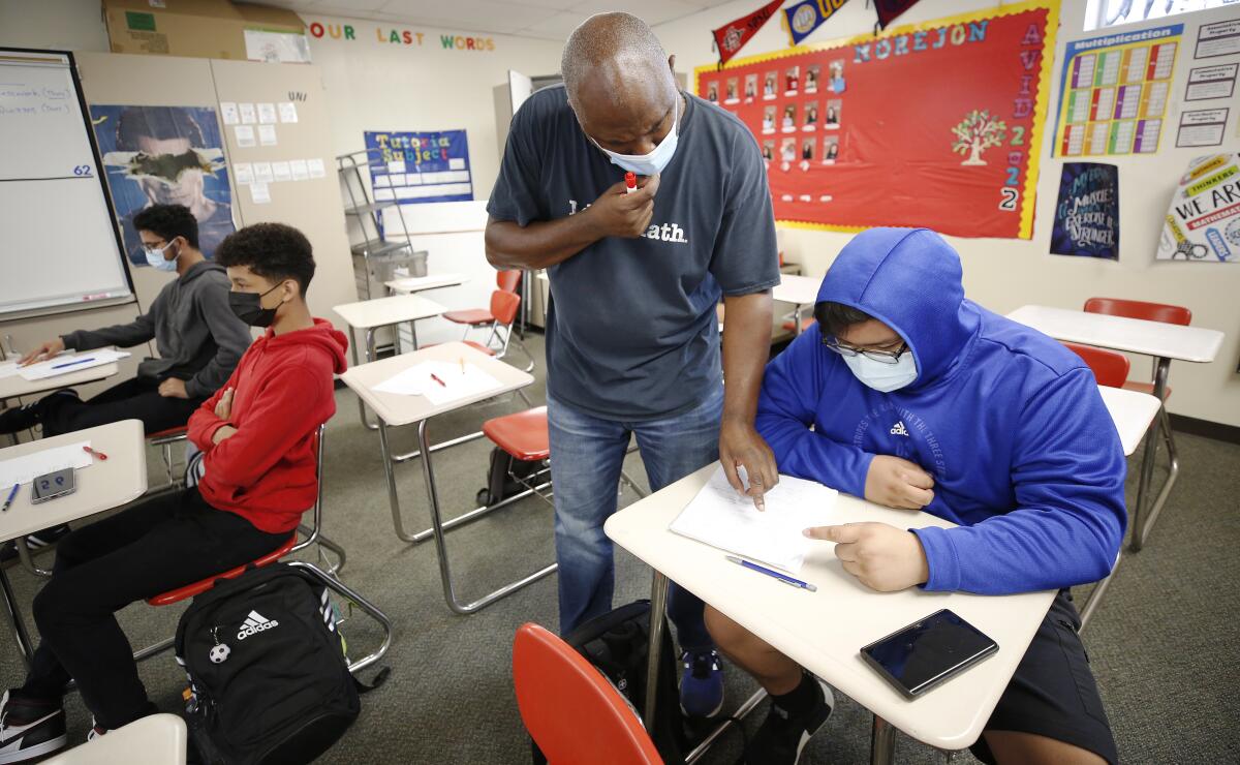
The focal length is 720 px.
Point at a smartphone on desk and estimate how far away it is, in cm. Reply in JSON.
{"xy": [928, 652], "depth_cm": 86.5}
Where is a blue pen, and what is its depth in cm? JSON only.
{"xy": [773, 574], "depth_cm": 102.2}
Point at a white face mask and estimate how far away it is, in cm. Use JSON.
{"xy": [655, 155], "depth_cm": 110.1}
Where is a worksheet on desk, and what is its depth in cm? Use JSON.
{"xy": [756, 524], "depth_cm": 112.5}
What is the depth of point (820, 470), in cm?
122.5
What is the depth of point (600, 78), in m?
0.99
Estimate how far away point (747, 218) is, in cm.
123.6
